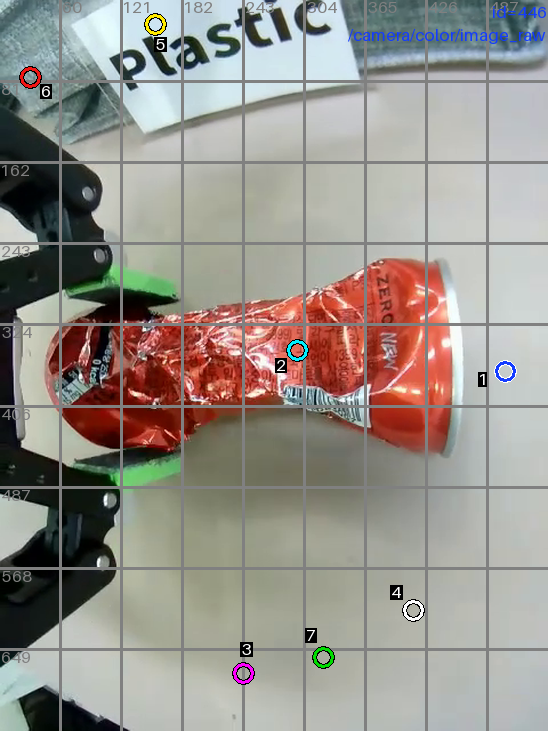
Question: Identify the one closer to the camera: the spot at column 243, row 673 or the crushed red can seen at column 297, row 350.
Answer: The crushed red can seen at column 297, row 350, by the look of it.

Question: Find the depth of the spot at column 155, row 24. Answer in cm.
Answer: Somewhere near 12.3 cm.

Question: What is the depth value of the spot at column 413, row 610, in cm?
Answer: About 11.9 cm.

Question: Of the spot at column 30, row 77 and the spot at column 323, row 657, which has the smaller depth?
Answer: Should be the spot at column 323, row 657.

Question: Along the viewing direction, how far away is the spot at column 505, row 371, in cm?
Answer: Somewhere near 12.0 cm.

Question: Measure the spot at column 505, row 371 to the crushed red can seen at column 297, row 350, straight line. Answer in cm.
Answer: About 7.4 cm, straight-line.

